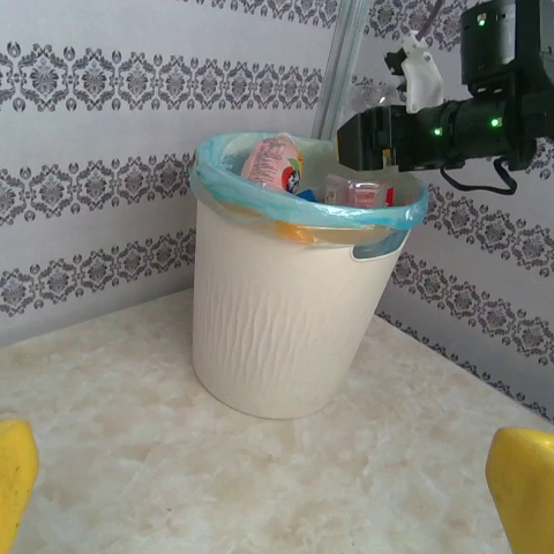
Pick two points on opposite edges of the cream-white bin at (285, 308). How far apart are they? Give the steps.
Actual size ~ 20.9 cm
Edges: (195, 302), (364, 334)
Apparent size = sqrt((364 - 195)**2 + (334 - 302)**2) = 172 px
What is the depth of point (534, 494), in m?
0.08
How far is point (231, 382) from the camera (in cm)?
56.2
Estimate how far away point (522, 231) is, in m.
0.69
